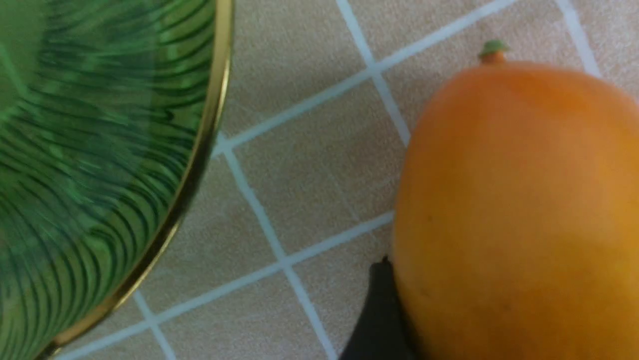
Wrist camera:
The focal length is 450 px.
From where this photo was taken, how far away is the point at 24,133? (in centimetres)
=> 14.2 centimetres.
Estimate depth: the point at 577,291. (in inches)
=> 2.9 inches.
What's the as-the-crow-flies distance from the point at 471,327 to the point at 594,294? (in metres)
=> 0.021 metres.
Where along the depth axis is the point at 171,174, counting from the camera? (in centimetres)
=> 11.6 centimetres.
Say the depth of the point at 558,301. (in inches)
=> 2.9 inches.
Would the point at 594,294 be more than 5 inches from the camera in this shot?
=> No.
